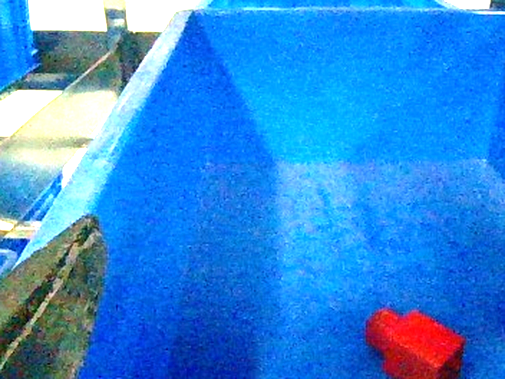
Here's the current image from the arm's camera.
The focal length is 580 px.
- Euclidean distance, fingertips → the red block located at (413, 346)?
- About 27.7 cm
